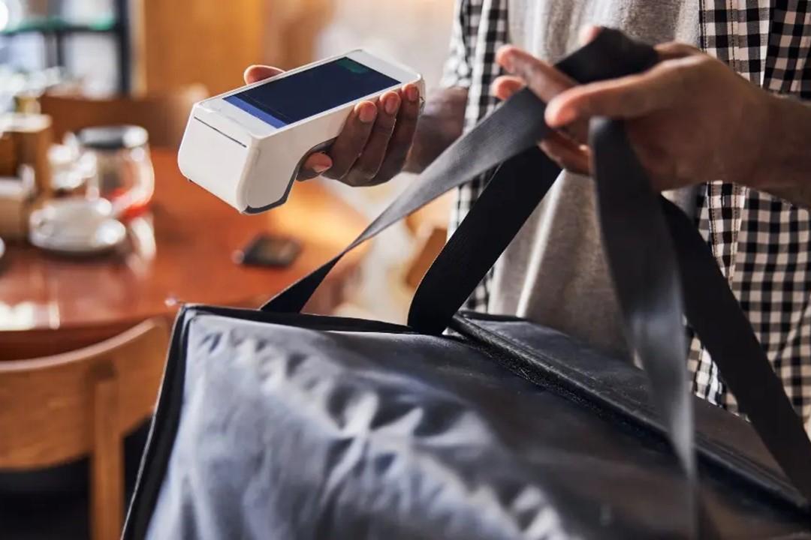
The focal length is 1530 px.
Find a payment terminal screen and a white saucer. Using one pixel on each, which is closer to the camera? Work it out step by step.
Payment terminal screen: pixel (311, 92), depth: about 115.6 cm
White saucer: pixel (76, 226), depth: about 218.4 cm
Comparison: 115.6 < 218.4
Closer to the camera: payment terminal screen
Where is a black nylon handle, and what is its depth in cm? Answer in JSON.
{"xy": [480, 151], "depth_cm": 96.7}
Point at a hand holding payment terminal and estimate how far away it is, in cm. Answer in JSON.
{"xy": [278, 127], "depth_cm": 110.8}
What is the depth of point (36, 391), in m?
1.73
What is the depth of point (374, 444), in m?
0.95
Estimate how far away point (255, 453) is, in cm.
99.6
